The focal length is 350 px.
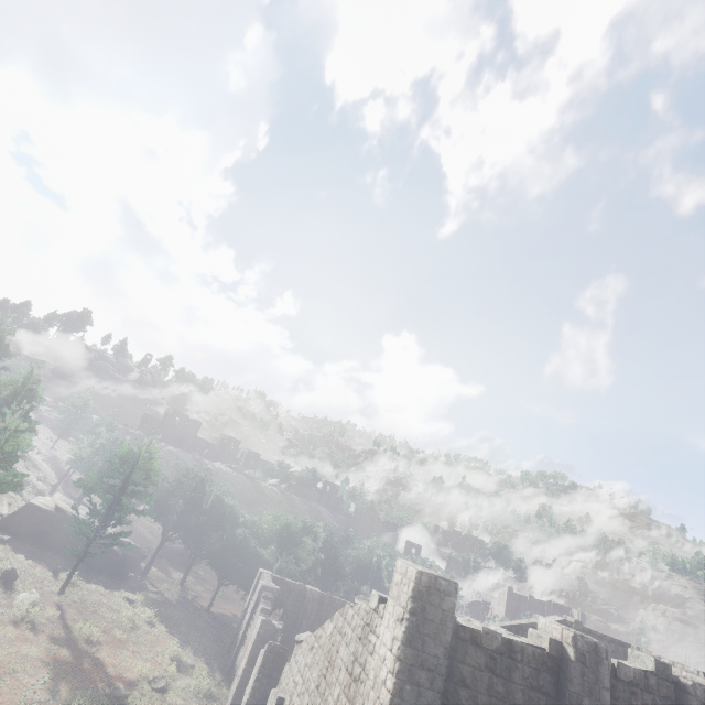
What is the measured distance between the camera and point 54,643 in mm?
20375

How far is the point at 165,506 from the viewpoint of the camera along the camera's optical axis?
134 ft

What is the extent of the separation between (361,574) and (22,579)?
47.8m

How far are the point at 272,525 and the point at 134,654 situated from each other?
22.1 m

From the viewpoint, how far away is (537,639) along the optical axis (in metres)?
10.2

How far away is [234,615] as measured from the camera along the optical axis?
41375mm

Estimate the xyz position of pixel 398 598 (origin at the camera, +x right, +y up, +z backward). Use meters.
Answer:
(1.24, -6.66, -9.54)

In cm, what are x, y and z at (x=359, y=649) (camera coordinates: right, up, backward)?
(22, -926, -1099)

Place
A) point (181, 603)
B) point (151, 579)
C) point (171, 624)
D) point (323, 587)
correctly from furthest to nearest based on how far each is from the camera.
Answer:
point (323, 587) > point (151, 579) > point (181, 603) > point (171, 624)

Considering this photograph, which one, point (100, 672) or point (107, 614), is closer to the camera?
point (100, 672)

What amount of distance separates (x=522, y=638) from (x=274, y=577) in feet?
96.5

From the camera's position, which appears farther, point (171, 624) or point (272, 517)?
point (272, 517)

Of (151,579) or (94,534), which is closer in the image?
(94,534)

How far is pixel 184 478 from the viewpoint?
42.3 meters

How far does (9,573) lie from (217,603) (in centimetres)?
2649

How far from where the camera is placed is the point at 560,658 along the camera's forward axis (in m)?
9.86

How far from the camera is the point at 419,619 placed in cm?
891

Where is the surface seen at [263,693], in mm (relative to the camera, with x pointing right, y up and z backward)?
(-4768, -18331, -18953)

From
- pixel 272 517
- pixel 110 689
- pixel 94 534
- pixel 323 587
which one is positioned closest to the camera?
pixel 110 689

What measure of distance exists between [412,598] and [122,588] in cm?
3473

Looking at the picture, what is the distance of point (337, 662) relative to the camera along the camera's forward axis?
12047 mm

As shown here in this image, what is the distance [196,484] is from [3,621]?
75.3 ft

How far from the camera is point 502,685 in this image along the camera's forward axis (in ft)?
30.5
